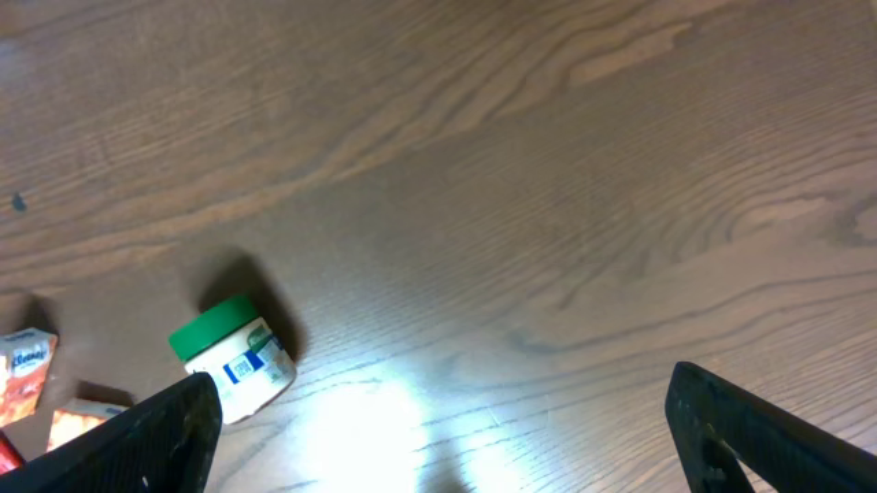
(1) Using only one horizontal arrow key, which one, left or right, walks a crosshair from the lid onto the orange-and-white tissue pack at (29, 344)? Return JSON.
Solution: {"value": "left"}
(2) From the camera's view, which side of the lid should I push, right or left, to slide it toward the orange-and-white tissue pack? Return JSON.
Solution: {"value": "right"}
